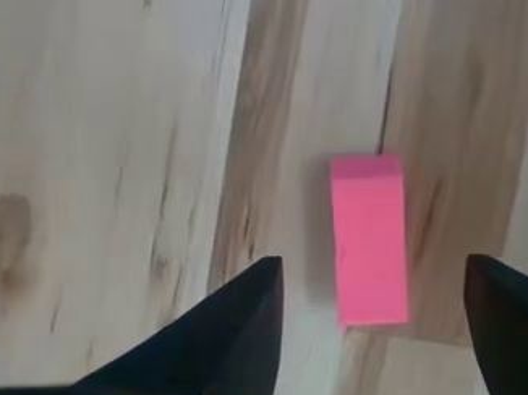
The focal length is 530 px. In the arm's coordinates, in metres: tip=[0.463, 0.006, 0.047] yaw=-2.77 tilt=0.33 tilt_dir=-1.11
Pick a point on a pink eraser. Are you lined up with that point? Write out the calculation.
Pink eraser: pixel (368, 238)
Spot straight below the gripper: (373, 247)
Error right in the image ~ -0.002 m
Error up in the image ~ 0.002 m
Image right, in the arm's axes = (cos(yaw), sin(yaw)) = (cos(-2.77), sin(-2.77)) = (-0.932, -0.363)
Image up, in the arm's axes = (-sin(yaw), cos(yaw)) = (0.363, -0.932)
Move = error right * image right + error up * image up = -0.002 * (-0.932, -0.363) + 0.002 * (0.363, -0.932) = (0.003, -0.001) m
Target = tip + move = (0.463, 0.006) + (0.003, -0.001) = (0.466, 0.005) m
Distance to move = sqrt(0.003**2 + (-0.001)**2) = 0.003 m
Lined up (within 0.02 m)? 0.003 < 0.02, so yes
